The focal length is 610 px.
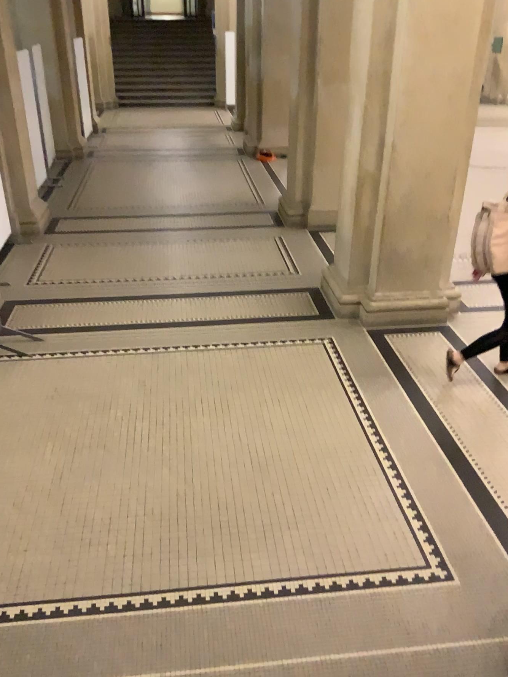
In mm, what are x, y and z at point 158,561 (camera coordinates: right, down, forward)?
(-464, 1087, 2976)

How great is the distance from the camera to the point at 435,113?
4503mm

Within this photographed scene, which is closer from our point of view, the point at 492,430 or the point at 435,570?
the point at 435,570

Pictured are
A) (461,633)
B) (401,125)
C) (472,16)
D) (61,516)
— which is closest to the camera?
(461,633)

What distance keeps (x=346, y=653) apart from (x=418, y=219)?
3.41 meters

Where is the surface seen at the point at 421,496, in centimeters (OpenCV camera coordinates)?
(92, 87, 339)

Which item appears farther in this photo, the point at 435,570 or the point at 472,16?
the point at 472,16

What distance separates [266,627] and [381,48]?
12.7 feet

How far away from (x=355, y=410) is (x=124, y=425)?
1535 mm

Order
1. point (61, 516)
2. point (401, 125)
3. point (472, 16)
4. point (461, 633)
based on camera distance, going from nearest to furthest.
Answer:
point (461, 633)
point (61, 516)
point (472, 16)
point (401, 125)

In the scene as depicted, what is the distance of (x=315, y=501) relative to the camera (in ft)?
11.0

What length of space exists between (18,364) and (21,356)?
10 centimetres

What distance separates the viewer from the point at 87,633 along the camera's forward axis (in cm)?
264

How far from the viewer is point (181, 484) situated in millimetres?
3465

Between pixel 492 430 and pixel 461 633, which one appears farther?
pixel 492 430

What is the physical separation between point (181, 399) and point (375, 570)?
5.90 ft

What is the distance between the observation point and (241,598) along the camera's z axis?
281cm

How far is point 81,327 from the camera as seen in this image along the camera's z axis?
490 cm

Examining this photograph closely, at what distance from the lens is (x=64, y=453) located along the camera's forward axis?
3.70 meters

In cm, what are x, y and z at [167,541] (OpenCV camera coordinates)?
(-44, 103, 308)

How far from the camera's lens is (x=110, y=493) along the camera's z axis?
11.1ft

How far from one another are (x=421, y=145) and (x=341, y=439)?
2365 millimetres

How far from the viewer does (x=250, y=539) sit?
3112mm
